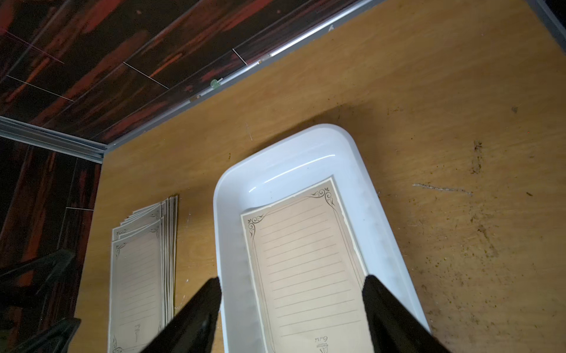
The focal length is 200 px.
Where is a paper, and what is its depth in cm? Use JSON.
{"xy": [305, 260], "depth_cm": 31.6}
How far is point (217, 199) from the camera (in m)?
0.345
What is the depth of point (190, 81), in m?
0.533
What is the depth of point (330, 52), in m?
0.395
